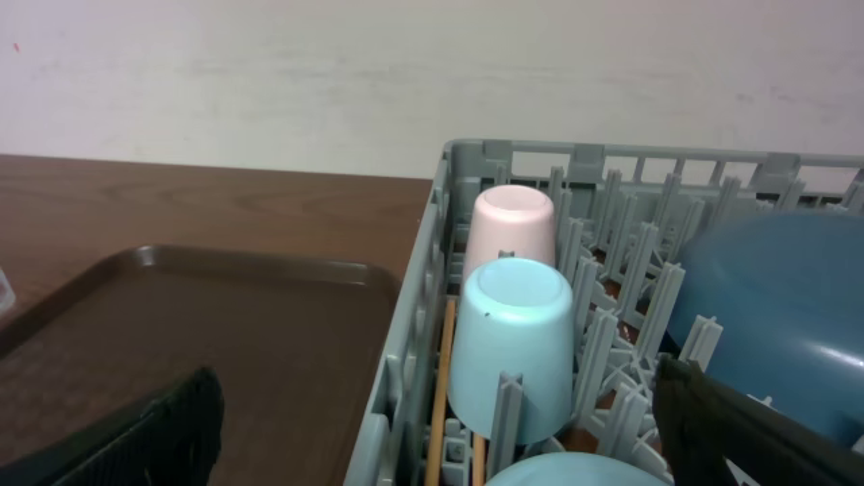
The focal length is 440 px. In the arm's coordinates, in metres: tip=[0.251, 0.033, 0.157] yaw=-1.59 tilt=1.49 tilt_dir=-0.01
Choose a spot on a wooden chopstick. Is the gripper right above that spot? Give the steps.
Wooden chopstick: at (436, 434)
Going straight down, the gripper lands: below the picture
Error right in the picture ≈ 0.001 m
Error up in the picture ≈ 0.099 m
Picture right, in the arm's axes = (cos(yaw), sin(yaw)) = (cos(-1.59), sin(-1.59)) = (-0.019, -1.000)
Picture up, in the arm's axes = (-sin(yaw), cos(yaw)) = (1.000, -0.019)
Move = error right · picture right + error up · picture up = 0.001 · (-0.019, -1.000) + 0.099 · (1.000, -0.019) = (0.099, -0.003) m
Goal = tip + move = (0.251, 0.033) + (0.099, -0.003) = (0.350, 0.030) m
Length of the move = √(0.099² + (-0.003)²) = 0.099 m
Lined up (within 0.02 m)? 0.099 ≥ 0.02, so no
